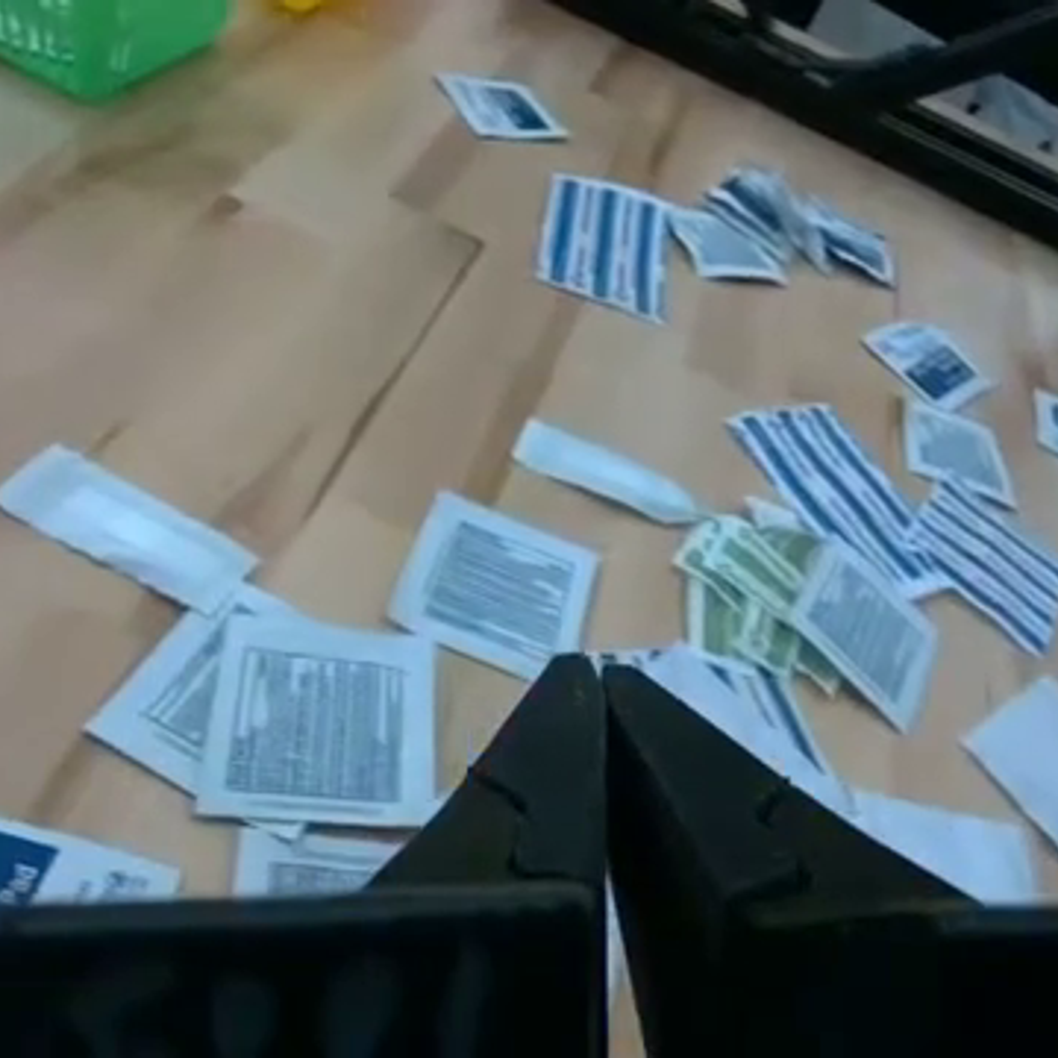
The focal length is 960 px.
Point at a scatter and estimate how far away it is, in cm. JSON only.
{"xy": [321, 715], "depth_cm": 21.4}
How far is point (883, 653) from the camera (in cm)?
28.8
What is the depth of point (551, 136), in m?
0.44
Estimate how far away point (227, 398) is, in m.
0.27
